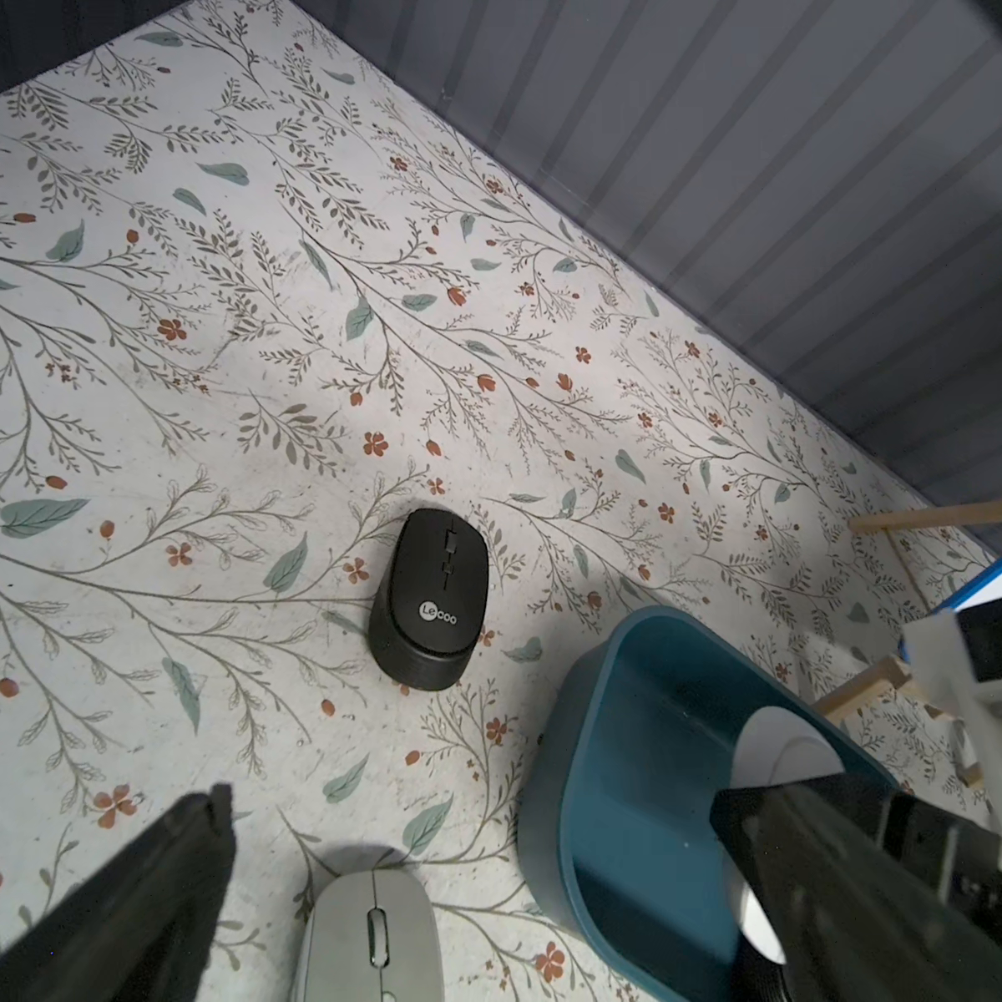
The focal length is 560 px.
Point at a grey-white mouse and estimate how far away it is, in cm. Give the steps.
Pixel: (369, 948)
Endpoints: (305, 936), (437, 936)
Apparent size = 437 - 305 = 132 px
Real size ≈ 5.4 cm
Distance from the camera = focal length * real size / apparent size = 560 * 5.4 / 132 = 22.9 cm
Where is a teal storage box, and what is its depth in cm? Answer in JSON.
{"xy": [619, 853], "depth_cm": 31.5}
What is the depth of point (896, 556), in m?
0.572
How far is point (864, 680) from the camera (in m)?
0.397
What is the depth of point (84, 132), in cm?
34.9
